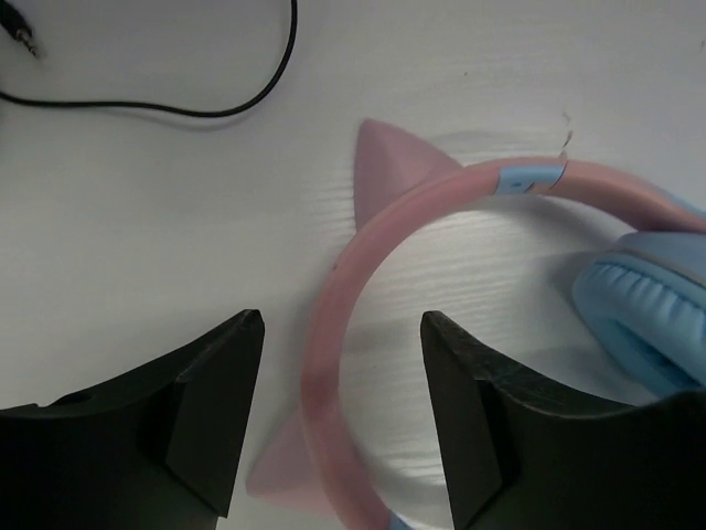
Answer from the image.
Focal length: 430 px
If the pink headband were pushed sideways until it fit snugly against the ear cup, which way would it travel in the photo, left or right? Right.
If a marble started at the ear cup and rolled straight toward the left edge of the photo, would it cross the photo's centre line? Yes.
